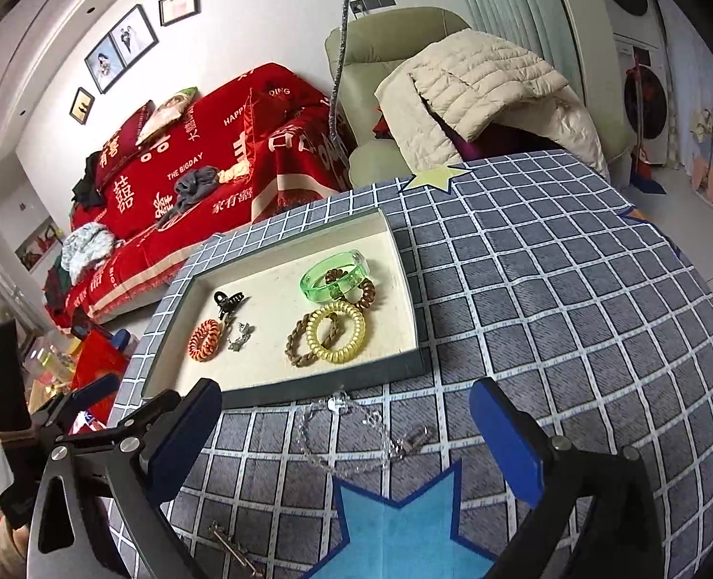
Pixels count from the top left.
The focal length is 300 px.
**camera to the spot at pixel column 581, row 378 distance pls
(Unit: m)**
0.16

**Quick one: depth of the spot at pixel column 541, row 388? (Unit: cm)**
17

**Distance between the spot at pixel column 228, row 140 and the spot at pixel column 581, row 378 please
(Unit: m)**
1.75

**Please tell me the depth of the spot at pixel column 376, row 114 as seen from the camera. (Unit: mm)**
1011

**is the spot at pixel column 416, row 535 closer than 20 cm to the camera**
Yes.

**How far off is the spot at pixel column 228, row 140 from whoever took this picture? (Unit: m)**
1.38

